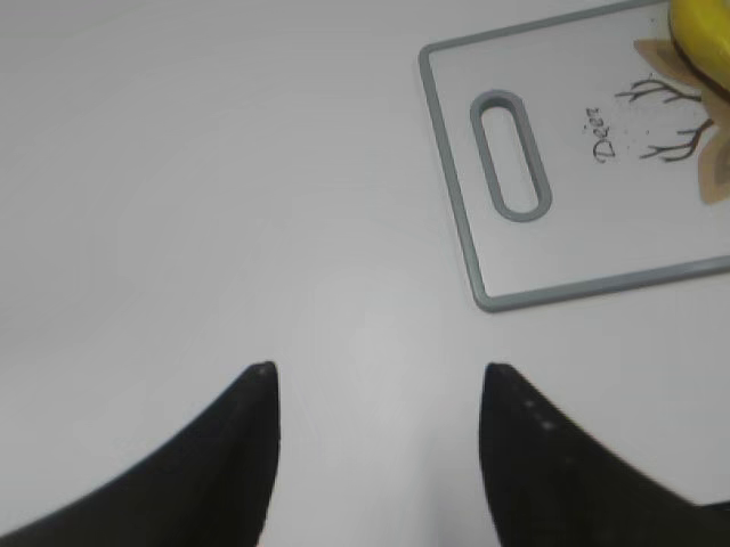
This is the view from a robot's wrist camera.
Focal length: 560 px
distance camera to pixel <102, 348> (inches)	16.0
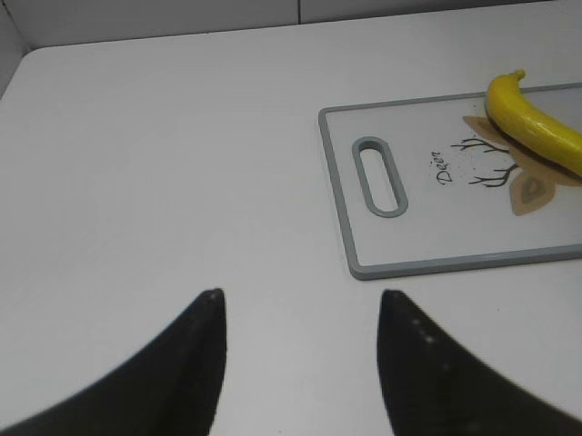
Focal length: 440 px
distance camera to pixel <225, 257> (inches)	16.0
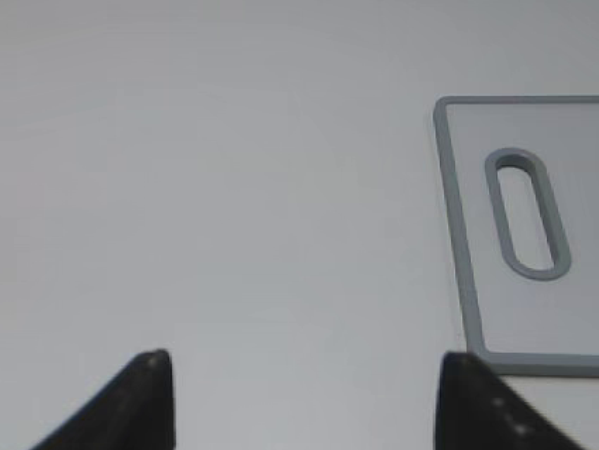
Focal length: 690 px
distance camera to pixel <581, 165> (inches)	18.5
